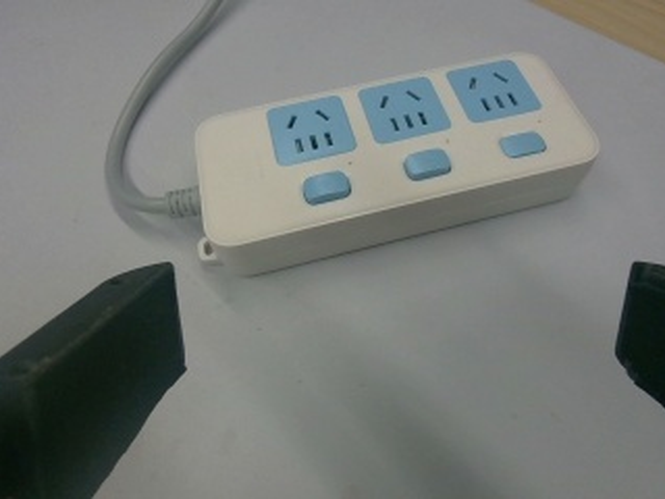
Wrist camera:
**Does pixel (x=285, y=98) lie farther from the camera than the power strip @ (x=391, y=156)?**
yep

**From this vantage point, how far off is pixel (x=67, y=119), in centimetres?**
25.4 centimetres

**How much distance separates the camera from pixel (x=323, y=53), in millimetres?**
264 millimetres

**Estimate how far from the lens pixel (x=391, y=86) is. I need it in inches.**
8.0 inches

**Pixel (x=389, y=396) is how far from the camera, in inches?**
6.6 inches

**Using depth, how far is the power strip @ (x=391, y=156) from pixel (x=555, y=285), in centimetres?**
8.7 centimetres

